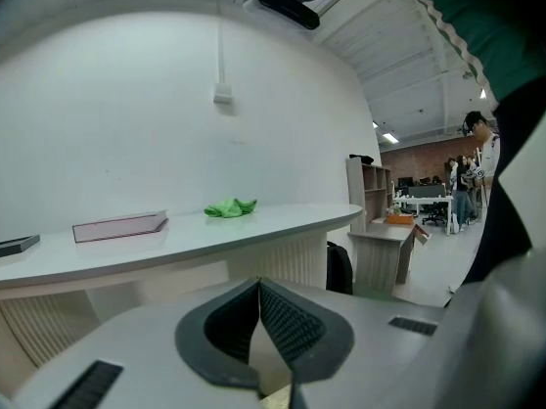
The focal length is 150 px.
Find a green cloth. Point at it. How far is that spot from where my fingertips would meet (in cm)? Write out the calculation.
Where the fingertips would meet: at (265, 274), depth ≈ 11.0 cm
Green cloth: at (230, 207), depth ≈ 33.3 cm
Ahead = object depth − fingertip depth = 33.3 − 11.0 = 22.3 cm
Right of the fingertips ≈ -6.6 cm
Down from the fingertips ≈ -5.2 cm
Straight-line distance = √(ahead² + right² + down²) = √(22.3² + (-6.6)² + (-5.2)²) = 23.8 cm
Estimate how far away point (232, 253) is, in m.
0.148
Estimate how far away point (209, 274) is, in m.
0.599
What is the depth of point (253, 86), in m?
0.686
